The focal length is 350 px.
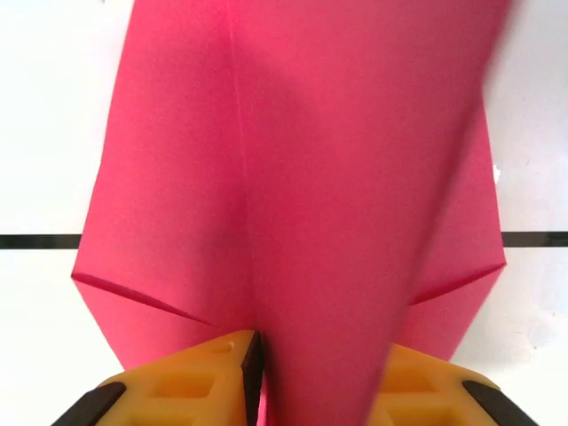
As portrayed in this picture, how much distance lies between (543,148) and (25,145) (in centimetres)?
12.5

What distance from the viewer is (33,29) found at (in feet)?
0.265

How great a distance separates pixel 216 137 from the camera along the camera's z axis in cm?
8.1

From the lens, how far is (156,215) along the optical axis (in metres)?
0.085

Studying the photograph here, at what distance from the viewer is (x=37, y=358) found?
9.6 cm

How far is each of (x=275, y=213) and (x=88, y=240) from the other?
0.164 ft

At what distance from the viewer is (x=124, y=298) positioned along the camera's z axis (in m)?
0.089

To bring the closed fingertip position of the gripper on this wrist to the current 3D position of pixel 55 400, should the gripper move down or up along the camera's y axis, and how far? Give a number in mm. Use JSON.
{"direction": "down", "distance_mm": 18}

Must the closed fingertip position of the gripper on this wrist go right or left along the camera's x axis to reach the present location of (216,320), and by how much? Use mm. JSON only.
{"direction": "left", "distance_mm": 19}

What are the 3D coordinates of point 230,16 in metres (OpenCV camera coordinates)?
(-0.011, -0.042, 0.072)

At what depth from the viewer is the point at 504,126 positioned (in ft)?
0.267

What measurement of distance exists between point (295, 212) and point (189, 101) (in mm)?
37

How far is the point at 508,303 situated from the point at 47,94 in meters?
0.126

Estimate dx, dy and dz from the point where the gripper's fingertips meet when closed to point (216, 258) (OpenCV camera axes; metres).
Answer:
(-0.019, -0.024, -0.006)

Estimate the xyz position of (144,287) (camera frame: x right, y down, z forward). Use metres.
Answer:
(-0.035, 0.018, 0.088)

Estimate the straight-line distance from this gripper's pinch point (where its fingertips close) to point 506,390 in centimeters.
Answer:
5.9

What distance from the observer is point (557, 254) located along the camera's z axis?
0.087 meters

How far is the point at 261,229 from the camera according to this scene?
7.9 cm

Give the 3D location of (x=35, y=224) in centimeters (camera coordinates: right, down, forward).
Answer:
(-6.4, 0.2, 8.9)

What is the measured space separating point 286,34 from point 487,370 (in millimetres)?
96

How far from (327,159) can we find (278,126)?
0.014m

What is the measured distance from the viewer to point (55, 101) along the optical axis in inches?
3.29
